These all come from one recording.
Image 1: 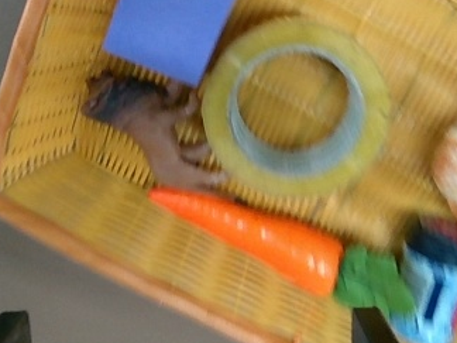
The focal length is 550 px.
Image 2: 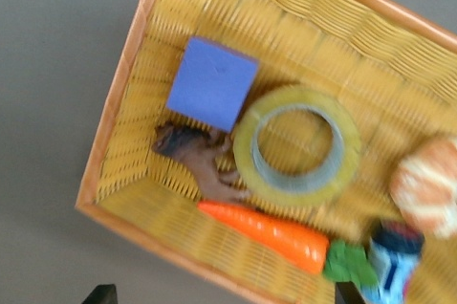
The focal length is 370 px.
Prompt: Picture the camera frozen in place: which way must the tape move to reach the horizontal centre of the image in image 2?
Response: left

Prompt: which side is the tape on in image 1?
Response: right

